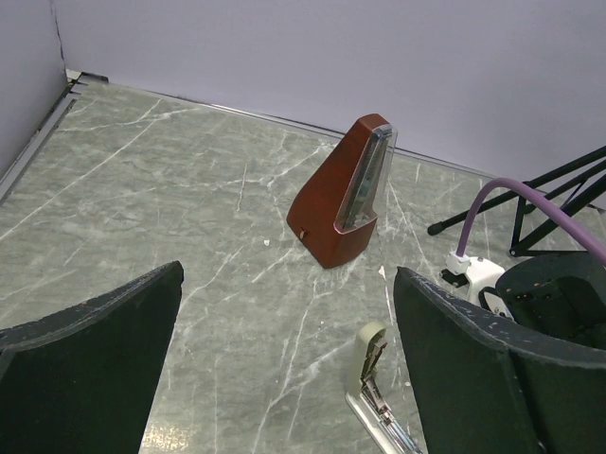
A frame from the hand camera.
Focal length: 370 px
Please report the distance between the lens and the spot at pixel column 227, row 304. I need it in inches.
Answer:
17.7
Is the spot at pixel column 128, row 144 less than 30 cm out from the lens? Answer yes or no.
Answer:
no
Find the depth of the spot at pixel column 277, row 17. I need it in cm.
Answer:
58.2
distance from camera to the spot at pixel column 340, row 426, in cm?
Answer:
40.1
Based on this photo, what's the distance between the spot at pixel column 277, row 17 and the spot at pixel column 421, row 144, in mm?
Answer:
381
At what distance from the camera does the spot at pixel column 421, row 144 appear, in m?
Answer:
0.775
